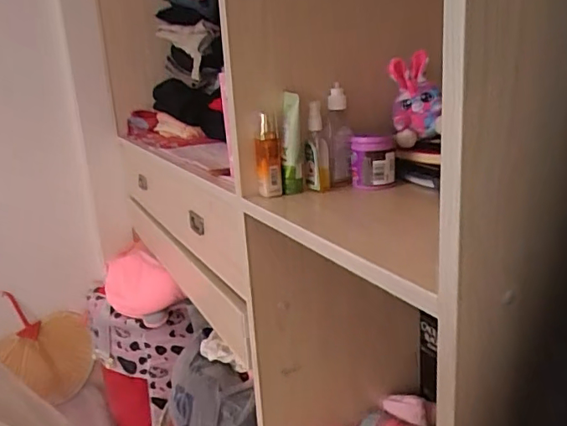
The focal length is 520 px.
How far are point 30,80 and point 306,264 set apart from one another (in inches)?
47.67

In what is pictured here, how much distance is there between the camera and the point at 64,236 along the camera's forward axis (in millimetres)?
1607

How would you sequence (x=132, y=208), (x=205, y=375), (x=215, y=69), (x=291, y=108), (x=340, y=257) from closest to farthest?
1. (x=340, y=257)
2. (x=291, y=108)
3. (x=205, y=375)
4. (x=215, y=69)
5. (x=132, y=208)

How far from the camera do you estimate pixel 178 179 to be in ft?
3.443

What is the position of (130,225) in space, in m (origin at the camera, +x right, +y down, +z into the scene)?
(-0.488, 0.039, 1.670)

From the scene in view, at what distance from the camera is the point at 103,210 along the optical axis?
1.727m

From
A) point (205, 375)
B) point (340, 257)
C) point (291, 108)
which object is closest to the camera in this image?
point (340, 257)

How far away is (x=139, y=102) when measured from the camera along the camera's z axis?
61.67 inches

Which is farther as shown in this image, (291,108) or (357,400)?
(357,400)

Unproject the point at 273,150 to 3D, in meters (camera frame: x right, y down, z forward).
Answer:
(-0.014, -0.088, 0.730)

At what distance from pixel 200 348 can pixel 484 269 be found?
795mm

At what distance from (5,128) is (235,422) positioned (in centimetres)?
89.9

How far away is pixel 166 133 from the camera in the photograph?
4.733 feet

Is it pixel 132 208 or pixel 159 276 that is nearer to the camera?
pixel 159 276

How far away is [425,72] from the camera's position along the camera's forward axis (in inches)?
30.11

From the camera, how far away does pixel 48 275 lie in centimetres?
153.9

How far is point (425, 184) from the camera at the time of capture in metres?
0.750

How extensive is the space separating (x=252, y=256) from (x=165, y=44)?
2.928ft

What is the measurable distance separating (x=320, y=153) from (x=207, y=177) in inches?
9.13

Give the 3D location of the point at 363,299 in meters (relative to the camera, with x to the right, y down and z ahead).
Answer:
(0.138, 0.148, 0.884)

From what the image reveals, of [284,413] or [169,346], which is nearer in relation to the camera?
[284,413]

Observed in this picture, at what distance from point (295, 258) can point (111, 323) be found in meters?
0.814

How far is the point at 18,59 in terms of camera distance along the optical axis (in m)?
1.554
